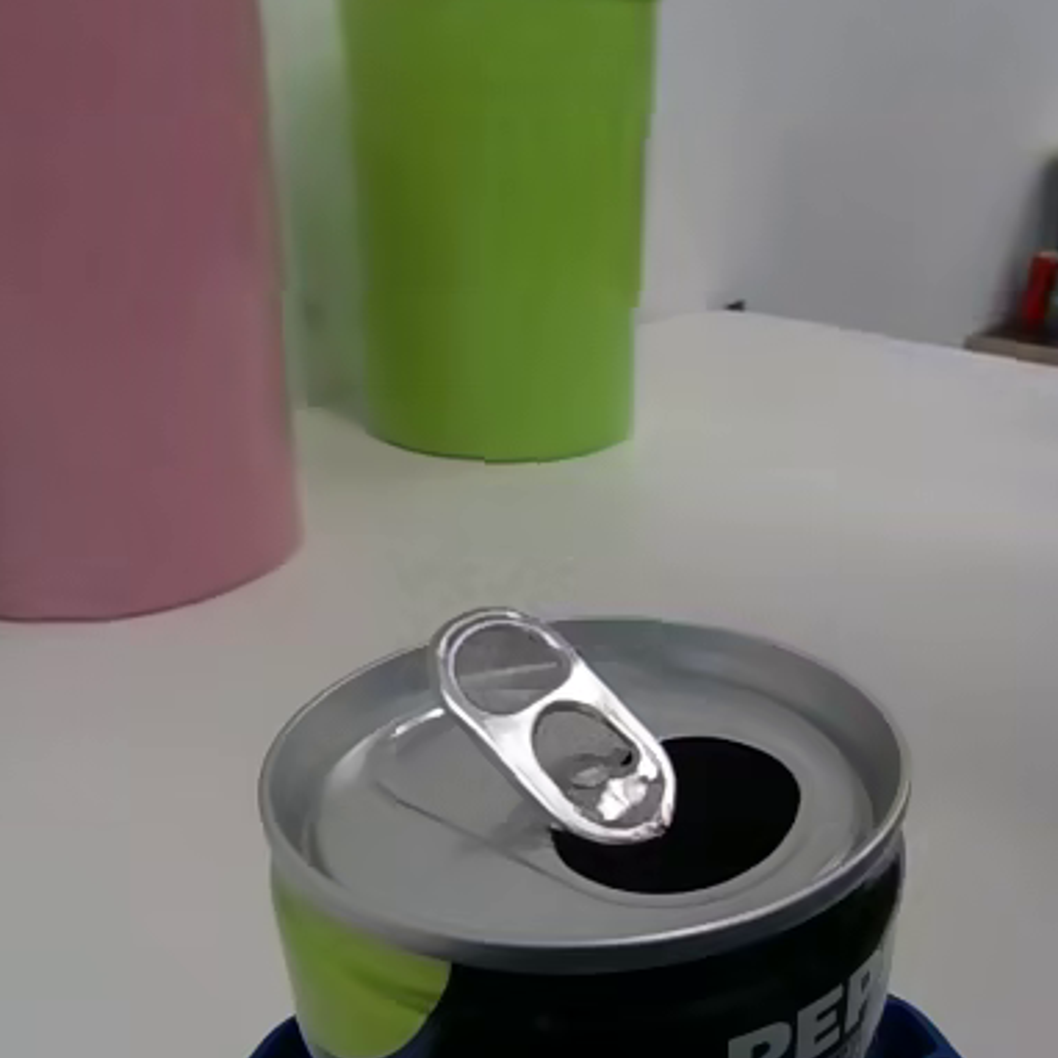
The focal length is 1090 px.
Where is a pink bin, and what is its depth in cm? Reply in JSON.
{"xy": [120, 383], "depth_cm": 36.8}
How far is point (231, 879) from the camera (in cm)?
27.7
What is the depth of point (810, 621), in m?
0.419
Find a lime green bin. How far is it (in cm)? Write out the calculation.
Pixel: (499, 162)
Edges: (361, 213), (641, 213)
Size in pixels = 641 − 361 = 280 px
Actual size ≈ 14.1 cm
Depth = focal length × actual size ÷ size in pixels = 1090 × 14.1 ÷ 280 = 54.9 cm
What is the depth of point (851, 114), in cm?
101.6
